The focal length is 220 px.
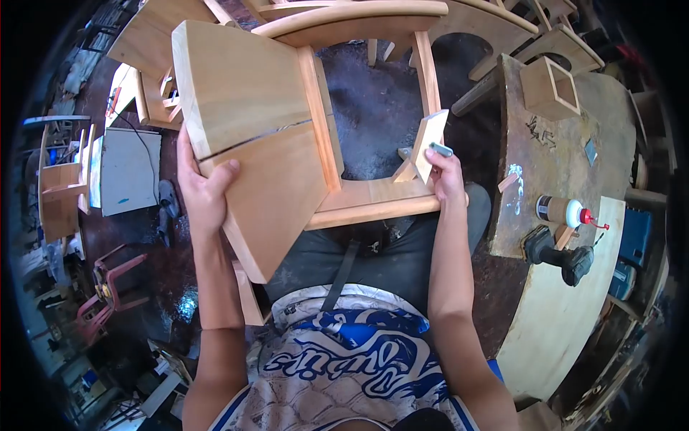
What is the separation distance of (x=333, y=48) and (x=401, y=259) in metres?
1.097

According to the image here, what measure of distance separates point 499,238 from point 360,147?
0.713 meters

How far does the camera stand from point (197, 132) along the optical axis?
19.6cm

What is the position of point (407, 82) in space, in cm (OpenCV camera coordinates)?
(29.4, -70.4, 88.4)

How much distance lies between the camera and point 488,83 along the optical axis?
0.516 meters

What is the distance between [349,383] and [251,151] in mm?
339

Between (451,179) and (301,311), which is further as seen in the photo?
(301,311)

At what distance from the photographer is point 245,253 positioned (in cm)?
28.0

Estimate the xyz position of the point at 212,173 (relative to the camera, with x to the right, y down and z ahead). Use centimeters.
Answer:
(-15.2, -5.9, 21.1)

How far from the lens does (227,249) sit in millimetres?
290

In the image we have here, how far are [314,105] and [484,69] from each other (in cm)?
83.0

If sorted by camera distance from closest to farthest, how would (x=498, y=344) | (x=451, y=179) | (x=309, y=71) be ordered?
(x=451, y=179) → (x=309, y=71) → (x=498, y=344)

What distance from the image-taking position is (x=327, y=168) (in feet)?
1.812

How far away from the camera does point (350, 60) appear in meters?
0.888

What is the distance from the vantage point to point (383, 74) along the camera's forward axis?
2.897ft

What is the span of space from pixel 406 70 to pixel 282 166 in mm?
926

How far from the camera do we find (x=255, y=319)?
96.1cm

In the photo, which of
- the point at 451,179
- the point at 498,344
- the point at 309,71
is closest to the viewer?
the point at 451,179

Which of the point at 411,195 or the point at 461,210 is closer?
the point at 461,210

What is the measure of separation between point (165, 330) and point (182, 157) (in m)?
2.304

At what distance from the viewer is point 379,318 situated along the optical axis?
403 mm

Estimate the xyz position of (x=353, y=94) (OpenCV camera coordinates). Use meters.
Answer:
(0.029, -0.627, 0.916)

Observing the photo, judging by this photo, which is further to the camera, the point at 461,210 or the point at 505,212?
the point at 505,212
